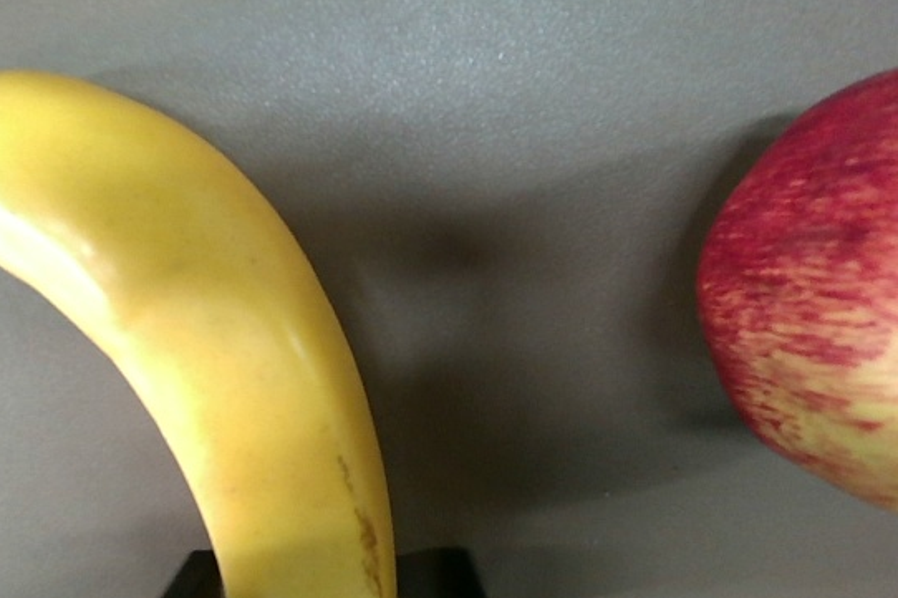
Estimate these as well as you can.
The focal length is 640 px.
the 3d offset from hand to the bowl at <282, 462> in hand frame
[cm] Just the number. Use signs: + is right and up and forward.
not in this picture
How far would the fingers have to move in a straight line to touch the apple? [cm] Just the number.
12.1
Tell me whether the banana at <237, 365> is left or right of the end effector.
left
